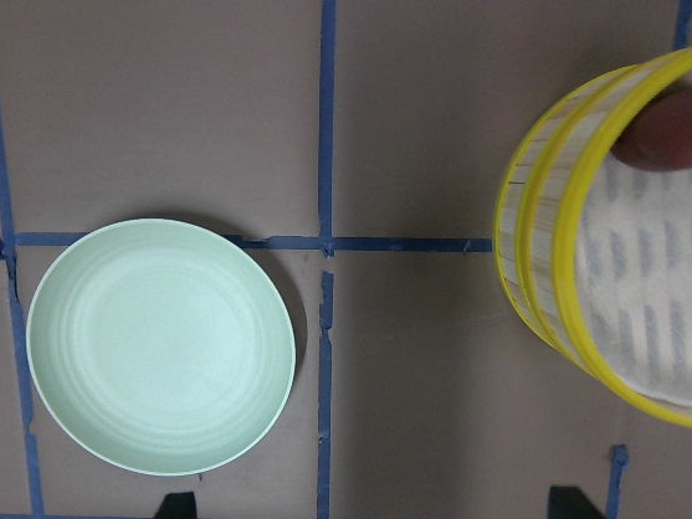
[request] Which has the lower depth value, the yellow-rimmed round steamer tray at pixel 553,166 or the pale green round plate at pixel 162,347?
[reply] That would be the yellow-rimmed round steamer tray.
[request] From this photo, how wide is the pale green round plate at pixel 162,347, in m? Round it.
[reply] Maybe 0.20 metres.
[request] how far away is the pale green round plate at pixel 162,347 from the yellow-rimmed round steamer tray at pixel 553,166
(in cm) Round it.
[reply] Somewhere around 31 centimetres.
